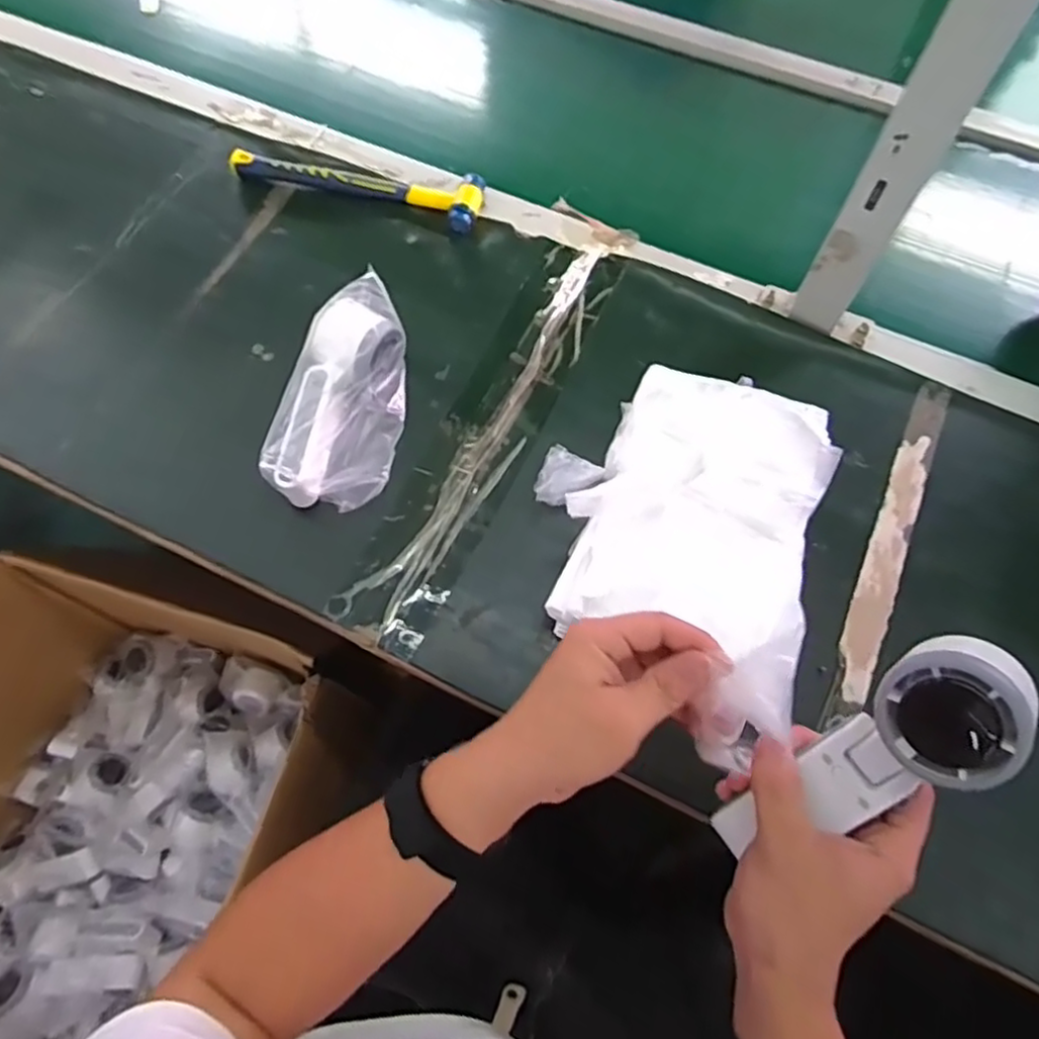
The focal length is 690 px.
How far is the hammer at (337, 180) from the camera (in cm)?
66.3
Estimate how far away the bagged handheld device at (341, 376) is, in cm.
53.5
